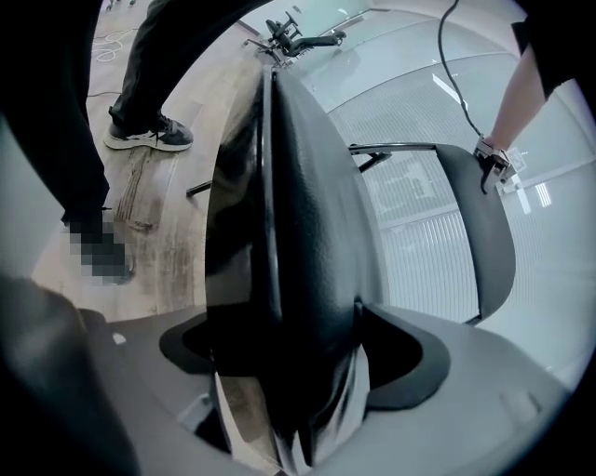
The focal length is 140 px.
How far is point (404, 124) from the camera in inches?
24.95

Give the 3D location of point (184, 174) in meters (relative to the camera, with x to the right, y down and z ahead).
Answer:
(-0.367, -0.202, 0.367)

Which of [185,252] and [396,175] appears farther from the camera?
[396,175]

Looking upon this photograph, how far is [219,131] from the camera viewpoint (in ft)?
1.545

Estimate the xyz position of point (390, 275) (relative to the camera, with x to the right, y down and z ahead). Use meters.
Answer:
(0.502, 0.213, 0.660)

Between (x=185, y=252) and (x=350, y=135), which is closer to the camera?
(x=185, y=252)

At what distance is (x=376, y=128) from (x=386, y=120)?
0.101 metres

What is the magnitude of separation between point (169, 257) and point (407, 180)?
3.583 ft

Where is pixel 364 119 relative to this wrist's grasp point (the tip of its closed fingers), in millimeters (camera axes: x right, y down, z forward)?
(514, -932, 712)

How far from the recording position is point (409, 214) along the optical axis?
63.0cm

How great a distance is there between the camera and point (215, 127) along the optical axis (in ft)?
1.501

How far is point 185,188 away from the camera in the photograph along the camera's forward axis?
1.209ft

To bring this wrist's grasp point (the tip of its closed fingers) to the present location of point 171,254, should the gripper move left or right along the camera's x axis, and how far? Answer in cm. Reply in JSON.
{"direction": "left", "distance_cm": 35.0}

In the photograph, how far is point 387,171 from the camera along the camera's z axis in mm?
711

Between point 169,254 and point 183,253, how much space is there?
1.71 inches

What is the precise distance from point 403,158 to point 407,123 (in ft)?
0.950

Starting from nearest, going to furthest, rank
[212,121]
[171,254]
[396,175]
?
[171,254], [212,121], [396,175]

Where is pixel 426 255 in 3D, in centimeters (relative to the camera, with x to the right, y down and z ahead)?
(64.8, 9.6, 55.3)

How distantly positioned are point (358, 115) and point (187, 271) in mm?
1410

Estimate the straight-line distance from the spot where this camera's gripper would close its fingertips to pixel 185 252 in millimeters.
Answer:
405

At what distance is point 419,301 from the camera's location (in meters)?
0.543

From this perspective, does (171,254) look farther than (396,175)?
No

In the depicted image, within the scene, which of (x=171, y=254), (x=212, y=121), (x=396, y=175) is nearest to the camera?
(x=171, y=254)

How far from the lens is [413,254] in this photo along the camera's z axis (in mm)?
600

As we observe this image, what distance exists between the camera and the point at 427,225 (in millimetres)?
561

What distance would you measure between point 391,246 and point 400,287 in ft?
0.736
